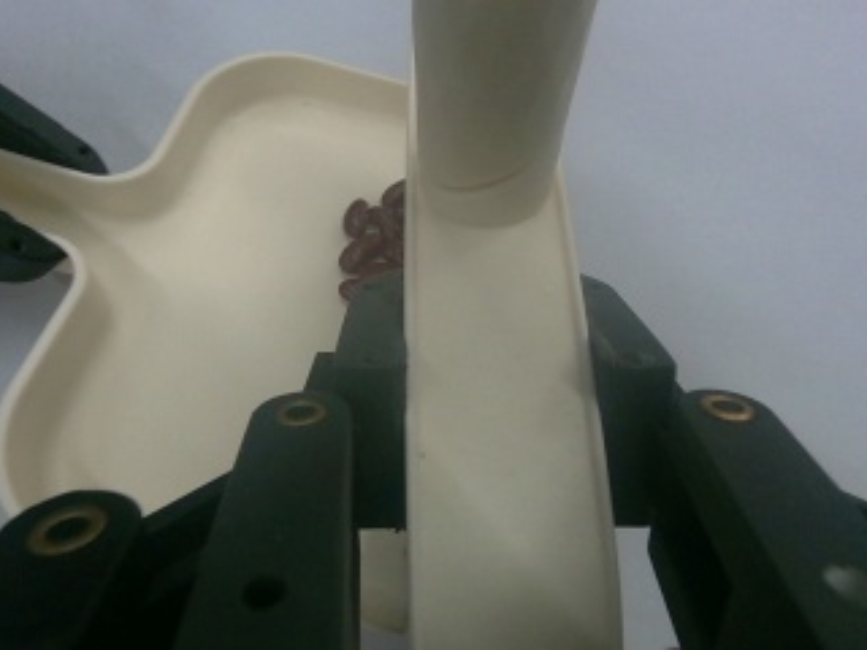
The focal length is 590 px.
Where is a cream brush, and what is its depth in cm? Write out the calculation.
Position in the image: (499, 407)
Opposite edges: (409, 327), (587, 323)
Size in pixels = √((587 − 409)² + (327 − 323)²) = 178 px
Actual size ≈ 2.6 cm
Distance from the camera = focal length × actual size ÷ size in pixels = 590 × 2.6 ÷ 178 = 8.6 cm
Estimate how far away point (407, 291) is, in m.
0.091
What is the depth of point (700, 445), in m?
0.067
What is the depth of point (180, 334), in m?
0.177
